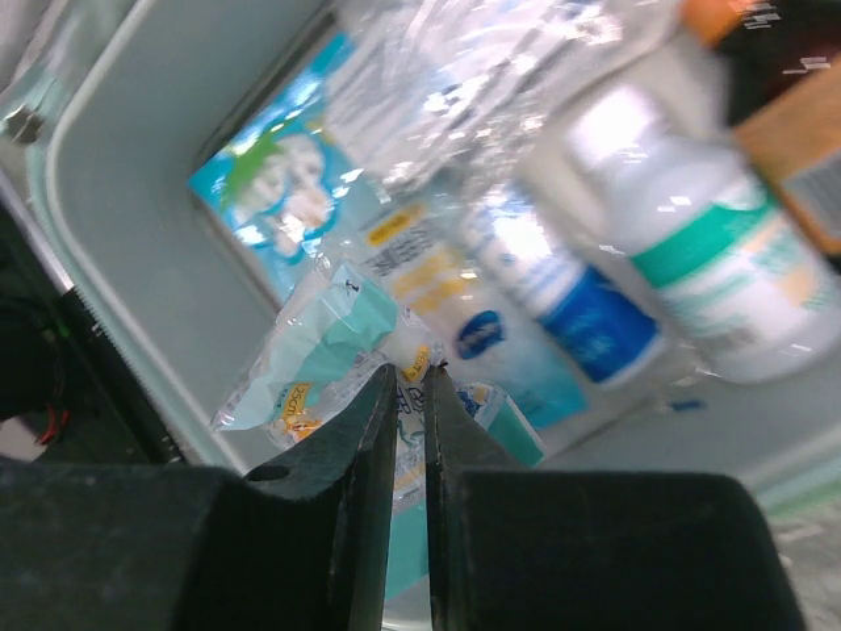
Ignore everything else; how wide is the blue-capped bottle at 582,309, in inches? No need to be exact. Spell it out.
One inch.

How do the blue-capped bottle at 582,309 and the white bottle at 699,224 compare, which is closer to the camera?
The white bottle.

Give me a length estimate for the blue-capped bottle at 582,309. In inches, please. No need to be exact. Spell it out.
Three inches.

